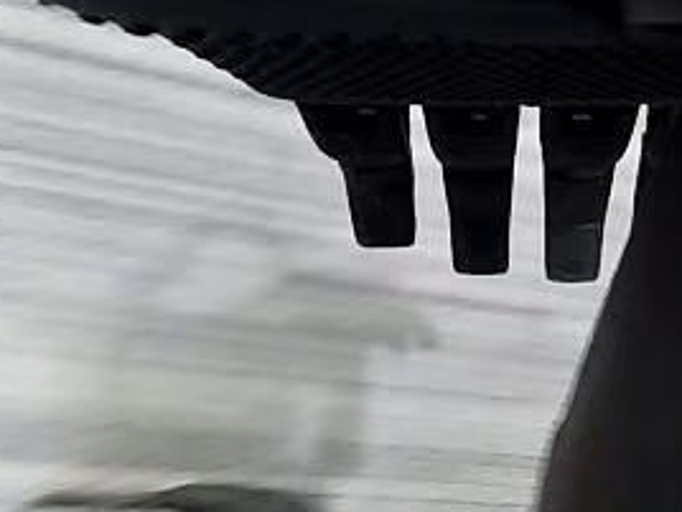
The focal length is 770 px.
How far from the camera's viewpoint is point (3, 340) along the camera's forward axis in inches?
22.96

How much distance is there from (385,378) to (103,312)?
0.638ft

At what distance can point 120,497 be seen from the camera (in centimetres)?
57.4

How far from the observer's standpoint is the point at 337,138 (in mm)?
131

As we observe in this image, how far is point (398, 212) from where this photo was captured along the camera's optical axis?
0.153m

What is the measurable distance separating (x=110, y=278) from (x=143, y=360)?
0.060 meters

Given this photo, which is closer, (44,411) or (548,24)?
(548,24)

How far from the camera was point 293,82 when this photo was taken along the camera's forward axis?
9.0 cm

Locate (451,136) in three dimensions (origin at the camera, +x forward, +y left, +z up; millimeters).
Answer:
(132, -19, 21)

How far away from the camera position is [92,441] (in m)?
0.577

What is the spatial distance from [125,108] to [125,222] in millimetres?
81

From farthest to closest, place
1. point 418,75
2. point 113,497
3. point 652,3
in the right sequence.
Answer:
point 113,497, point 418,75, point 652,3

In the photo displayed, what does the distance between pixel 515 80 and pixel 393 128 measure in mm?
53

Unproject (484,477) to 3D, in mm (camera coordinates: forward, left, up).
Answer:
(583, -108, -169)

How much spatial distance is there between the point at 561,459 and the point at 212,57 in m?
0.057

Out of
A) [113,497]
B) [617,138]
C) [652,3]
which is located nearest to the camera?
[652,3]

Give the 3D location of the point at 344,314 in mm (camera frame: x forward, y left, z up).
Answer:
(588, -4, -43)

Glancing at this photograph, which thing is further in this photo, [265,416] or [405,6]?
[265,416]

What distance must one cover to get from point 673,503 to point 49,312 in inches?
22.07

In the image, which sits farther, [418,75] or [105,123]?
[105,123]

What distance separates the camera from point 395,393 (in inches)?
23.03

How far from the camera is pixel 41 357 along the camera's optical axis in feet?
1.910

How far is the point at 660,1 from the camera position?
0.189 ft
